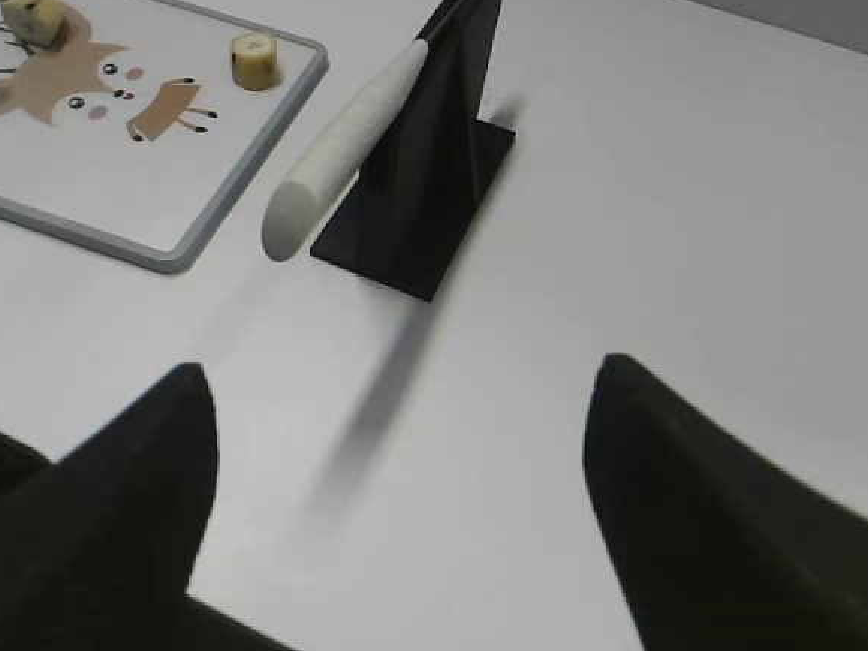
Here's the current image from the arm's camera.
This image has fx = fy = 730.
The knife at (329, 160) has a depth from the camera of 270 mm.
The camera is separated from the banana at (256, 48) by 489 mm.
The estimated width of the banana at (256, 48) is 29 mm.
